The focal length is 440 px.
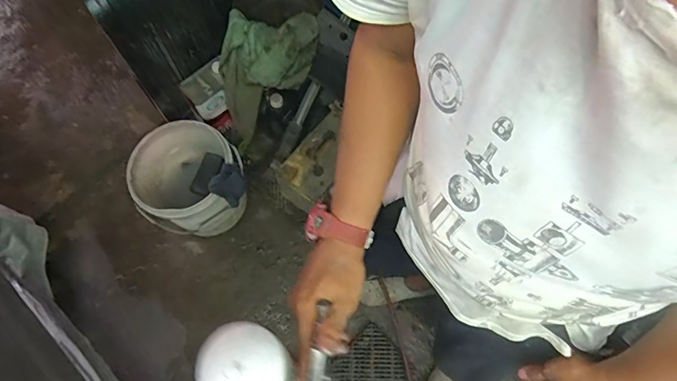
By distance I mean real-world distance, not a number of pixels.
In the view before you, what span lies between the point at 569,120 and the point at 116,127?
1.565 metres

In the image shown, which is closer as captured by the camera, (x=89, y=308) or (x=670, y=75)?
(x=670, y=75)

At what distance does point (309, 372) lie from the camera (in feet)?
1.551

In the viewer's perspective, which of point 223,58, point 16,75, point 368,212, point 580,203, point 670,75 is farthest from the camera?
point 16,75

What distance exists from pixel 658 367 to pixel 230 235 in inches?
47.47

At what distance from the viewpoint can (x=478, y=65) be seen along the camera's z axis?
284 millimetres

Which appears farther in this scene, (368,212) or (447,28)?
(368,212)

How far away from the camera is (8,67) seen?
4.924ft

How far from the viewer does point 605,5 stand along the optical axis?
0.203m

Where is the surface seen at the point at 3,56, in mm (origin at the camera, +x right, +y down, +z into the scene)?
(-1151, -461, 1505)

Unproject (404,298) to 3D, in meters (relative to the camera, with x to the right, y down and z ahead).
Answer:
(0.204, 0.332, 1.353)

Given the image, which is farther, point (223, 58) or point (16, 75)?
point (16, 75)

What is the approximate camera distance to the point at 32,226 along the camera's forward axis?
4.072 feet

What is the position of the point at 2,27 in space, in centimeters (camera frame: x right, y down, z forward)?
(-116.3, -56.4, 151.8)

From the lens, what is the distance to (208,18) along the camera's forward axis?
126.9 centimetres

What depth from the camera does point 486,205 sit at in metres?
0.351

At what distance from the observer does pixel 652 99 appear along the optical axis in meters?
0.207

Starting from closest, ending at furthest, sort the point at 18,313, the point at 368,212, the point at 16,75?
the point at 368,212, the point at 18,313, the point at 16,75

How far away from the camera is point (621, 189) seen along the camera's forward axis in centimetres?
25.5

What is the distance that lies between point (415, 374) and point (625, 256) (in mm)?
1142

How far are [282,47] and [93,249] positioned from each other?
898 millimetres

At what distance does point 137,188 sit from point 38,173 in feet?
1.458

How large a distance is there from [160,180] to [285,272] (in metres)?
0.470
